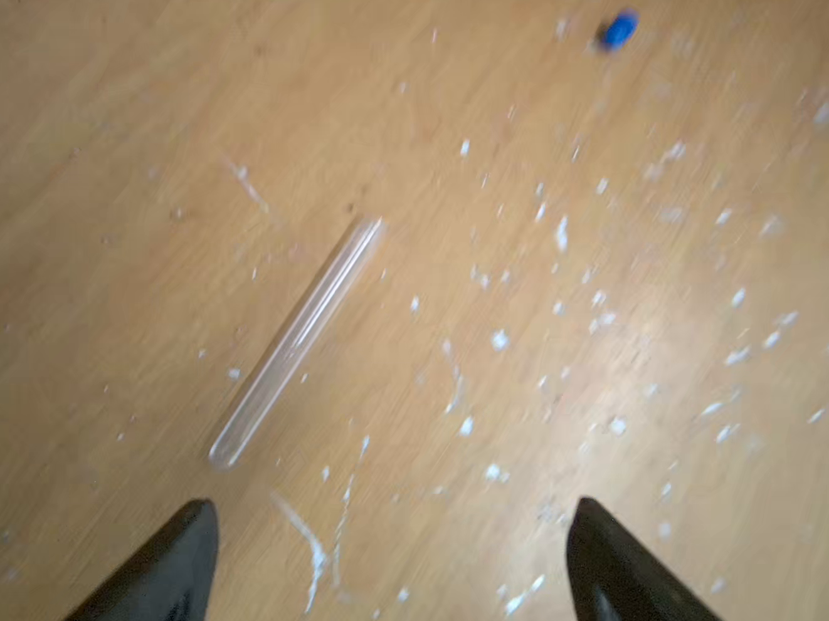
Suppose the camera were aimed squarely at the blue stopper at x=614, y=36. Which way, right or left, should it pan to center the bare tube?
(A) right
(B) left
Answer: B
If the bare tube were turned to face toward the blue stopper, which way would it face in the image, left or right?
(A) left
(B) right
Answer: B
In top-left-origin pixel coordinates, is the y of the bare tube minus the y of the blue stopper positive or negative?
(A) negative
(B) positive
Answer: B
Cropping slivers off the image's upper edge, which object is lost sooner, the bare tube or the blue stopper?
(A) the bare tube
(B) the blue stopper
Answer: B
